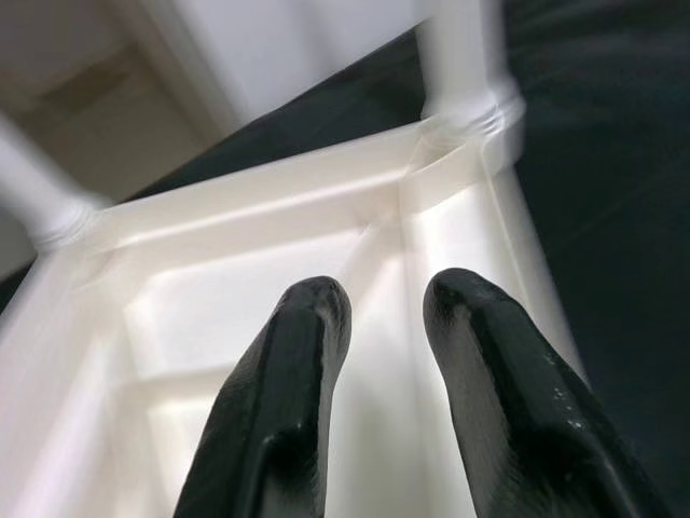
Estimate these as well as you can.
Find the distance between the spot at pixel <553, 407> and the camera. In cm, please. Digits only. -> 5.8
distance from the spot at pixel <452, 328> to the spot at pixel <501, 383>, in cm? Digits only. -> 2.0
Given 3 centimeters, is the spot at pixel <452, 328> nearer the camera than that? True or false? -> False
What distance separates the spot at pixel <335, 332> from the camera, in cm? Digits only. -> 8.0
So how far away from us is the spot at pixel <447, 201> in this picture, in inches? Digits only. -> 8.9
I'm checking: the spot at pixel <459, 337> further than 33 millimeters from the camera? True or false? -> True
